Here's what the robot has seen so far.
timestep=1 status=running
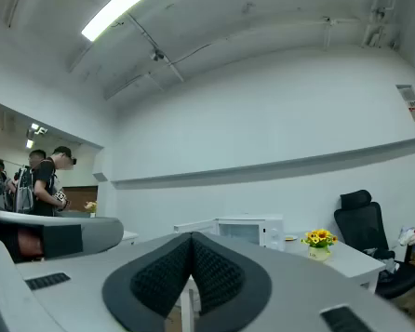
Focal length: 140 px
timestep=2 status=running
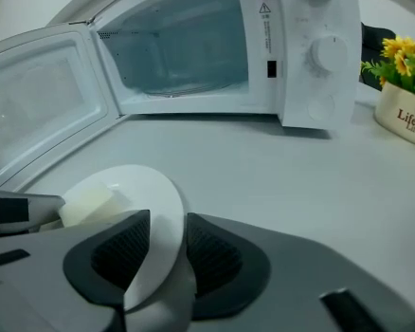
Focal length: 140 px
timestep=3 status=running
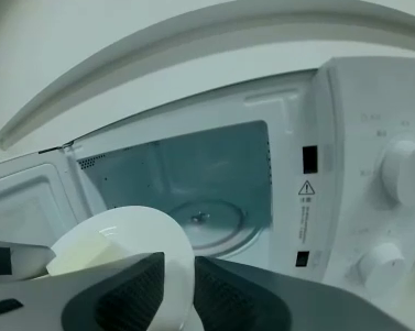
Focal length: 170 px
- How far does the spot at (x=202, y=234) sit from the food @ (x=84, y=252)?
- 21 cm
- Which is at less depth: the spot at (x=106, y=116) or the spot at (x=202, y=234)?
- The spot at (x=106, y=116)
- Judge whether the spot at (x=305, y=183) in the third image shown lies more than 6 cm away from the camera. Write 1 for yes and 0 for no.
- 1
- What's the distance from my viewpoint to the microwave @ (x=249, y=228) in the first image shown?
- 108 cm
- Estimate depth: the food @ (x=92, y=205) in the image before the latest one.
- 11 cm
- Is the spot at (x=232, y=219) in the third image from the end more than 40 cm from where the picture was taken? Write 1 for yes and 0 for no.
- 1
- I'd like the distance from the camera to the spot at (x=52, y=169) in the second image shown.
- 17 cm
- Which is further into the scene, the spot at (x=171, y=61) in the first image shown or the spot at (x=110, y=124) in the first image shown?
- The spot at (x=110, y=124) in the first image shown
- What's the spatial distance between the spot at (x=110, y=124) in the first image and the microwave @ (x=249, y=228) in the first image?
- 309 cm
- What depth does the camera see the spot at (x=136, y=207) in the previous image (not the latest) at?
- 13 cm
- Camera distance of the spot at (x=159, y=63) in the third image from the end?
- 180 cm
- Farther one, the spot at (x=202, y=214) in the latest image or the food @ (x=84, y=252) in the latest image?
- The spot at (x=202, y=214) in the latest image
